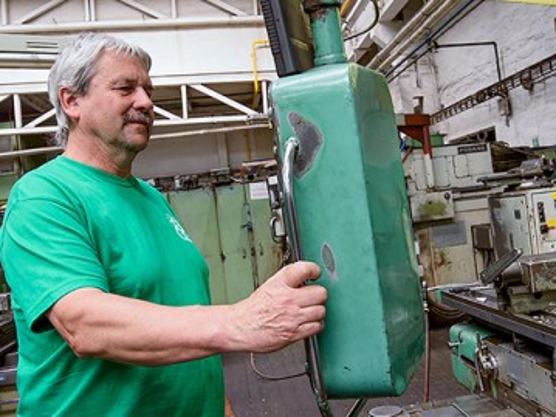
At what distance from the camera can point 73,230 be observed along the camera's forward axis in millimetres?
836

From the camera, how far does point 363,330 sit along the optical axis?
763mm

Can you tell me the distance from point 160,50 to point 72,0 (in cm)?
100

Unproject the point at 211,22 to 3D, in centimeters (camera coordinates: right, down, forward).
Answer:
(-57, -162, 524)

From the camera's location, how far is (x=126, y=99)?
0.96 metres

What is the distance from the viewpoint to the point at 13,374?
256 cm

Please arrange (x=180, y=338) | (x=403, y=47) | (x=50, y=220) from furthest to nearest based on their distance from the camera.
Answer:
(x=403, y=47) → (x=50, y=220) → (x=180, y=338)

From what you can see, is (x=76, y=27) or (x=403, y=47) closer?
(x=403, y=47)

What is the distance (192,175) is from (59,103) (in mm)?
4407

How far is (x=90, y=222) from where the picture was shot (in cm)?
90

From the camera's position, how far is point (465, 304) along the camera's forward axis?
1.66 meters

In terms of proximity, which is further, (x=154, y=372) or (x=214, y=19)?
(x=214, y=19)

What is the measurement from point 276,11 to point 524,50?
3.85 m

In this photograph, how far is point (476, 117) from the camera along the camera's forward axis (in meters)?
5.12

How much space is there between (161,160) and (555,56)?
4455 millimetres

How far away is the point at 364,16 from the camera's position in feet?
15.7

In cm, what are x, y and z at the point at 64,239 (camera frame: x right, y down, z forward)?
(-28, 4, 81)

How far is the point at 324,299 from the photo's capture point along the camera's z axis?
74cm

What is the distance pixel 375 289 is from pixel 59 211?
17.5 inches

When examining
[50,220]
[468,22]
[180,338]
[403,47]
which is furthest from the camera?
[468,22]

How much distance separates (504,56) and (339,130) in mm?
4168

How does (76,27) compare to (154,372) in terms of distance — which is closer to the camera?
(154,372)

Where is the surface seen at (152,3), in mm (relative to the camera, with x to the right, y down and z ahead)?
(-1152, -1891, 5617)
